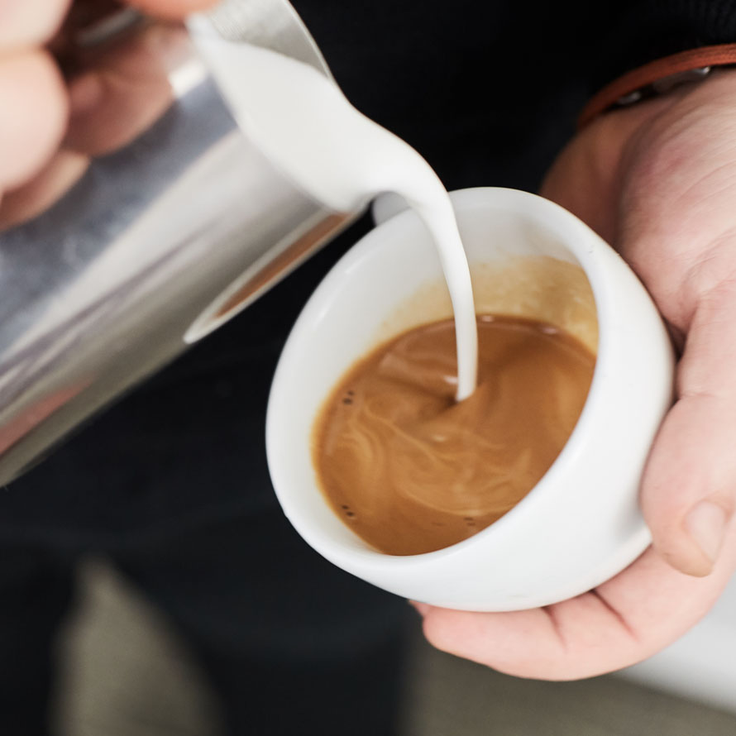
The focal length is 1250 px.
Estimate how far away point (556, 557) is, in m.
0.244
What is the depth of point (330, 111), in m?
0.212
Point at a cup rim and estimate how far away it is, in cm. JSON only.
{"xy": [590, 408], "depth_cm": 23.4}
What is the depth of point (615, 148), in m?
0.323
